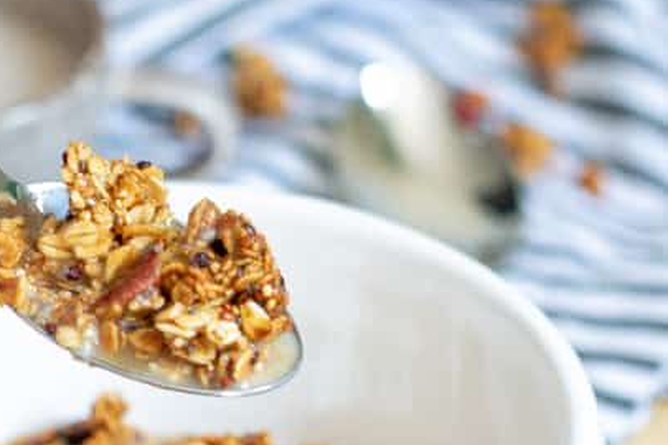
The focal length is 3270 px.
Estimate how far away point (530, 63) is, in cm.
76.3
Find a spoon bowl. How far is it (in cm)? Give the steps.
Location: (426, 163)
Edge pixels: (357, 99), (513, 244)
Span in the image = sqrt((513 - 357)^2 + (244 - 99)^2) = 213 px
Real span ≈ 4.7 cm
Distance from the camera = focal length * real span / span in the image = 3270 * 4.7 / 213 = 72.2 cm
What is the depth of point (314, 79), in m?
0.75
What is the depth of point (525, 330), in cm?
54.7
